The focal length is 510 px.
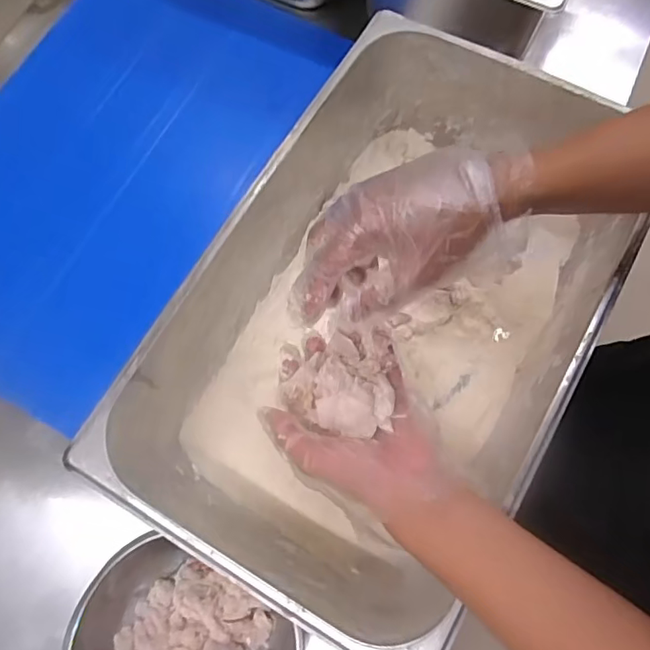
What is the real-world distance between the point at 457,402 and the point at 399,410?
172mm

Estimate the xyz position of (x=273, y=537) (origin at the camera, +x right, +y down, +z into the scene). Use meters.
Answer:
(-0.048, 0.204, 0.487)

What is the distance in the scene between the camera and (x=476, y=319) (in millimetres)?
562

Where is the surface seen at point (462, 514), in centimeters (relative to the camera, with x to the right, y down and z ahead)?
(9.1, 12.5, 32.9)

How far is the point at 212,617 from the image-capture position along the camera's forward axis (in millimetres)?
468

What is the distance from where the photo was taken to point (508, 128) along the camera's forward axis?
0.565 m

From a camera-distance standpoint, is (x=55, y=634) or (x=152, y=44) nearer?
(x=55, y=634)

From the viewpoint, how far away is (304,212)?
57.7 centimetres

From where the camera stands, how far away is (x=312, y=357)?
1.382 ft

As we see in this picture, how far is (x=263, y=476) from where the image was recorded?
51.5cm

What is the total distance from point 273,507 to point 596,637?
0.322 meters

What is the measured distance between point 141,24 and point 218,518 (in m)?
0.642

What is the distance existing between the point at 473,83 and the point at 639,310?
1.023ft

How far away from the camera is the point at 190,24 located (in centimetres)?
70.6

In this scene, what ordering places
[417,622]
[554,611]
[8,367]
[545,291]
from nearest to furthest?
1. [554,611]
2. [417,622]
3. [545,291]
4. [8,367]

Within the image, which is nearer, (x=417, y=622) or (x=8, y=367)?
(x=417, y=622)

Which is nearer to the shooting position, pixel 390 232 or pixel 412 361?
pixel 390 232

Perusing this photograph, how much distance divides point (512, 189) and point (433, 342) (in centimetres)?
25.5

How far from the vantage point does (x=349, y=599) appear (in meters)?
0.434

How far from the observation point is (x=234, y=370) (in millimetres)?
554

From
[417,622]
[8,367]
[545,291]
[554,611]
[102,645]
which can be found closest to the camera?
[554,611]

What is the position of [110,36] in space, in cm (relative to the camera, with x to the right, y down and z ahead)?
(-28.3, -38.3, 71.0)

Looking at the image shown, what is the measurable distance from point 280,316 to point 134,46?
43.7 centimetres
